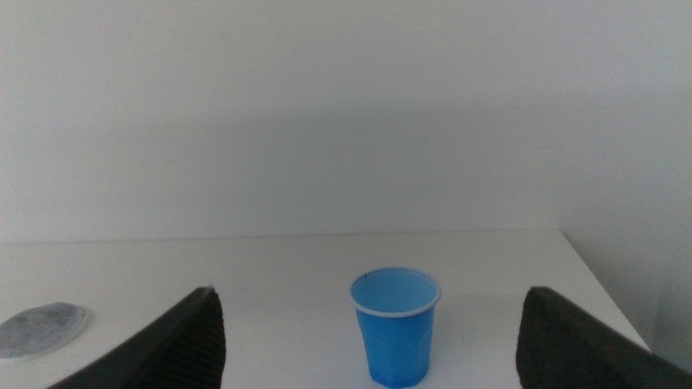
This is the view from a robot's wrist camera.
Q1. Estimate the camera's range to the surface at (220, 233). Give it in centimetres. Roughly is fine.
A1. Roughly 69 centimeters.

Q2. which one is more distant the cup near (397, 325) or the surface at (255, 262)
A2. The farther one is the surface at (255, 262).

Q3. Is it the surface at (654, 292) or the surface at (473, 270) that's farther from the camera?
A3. The surface at (654, 292) is the more distant one.

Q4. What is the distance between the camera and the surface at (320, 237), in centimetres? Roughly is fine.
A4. Around 67 centimeters.

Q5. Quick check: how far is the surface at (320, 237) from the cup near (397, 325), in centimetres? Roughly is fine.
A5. I'd say 33 centimeters.

